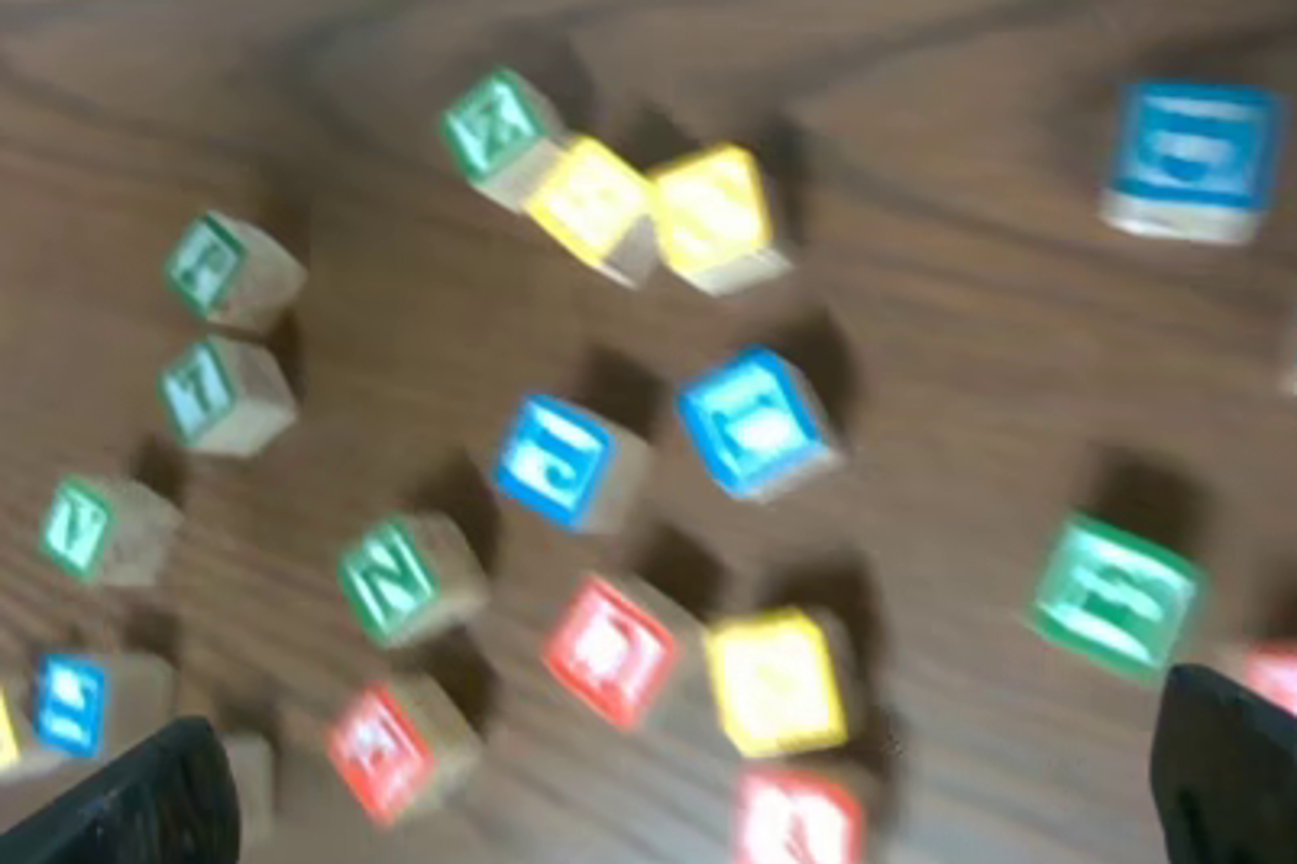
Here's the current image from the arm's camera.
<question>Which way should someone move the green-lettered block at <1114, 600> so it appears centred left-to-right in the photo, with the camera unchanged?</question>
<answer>left</answer>
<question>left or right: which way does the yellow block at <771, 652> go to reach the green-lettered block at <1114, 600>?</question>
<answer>right</answer>
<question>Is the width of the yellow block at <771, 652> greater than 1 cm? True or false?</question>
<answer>true</answer>
